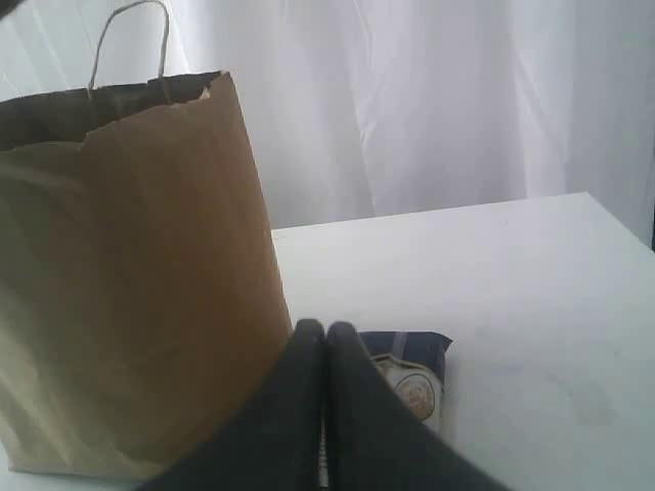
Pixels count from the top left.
### What distance separates the bag at (134, 266) from the camera?
Roughly 0.272 metres.

### Is the pasta packet at (415, 369) in excess of 0.3 metres from the lens? Reply YES or NO.
YES.

### Work out how far pixel (138, 449) is from the camera's viewpoint.
Roughly 0.339 metres.

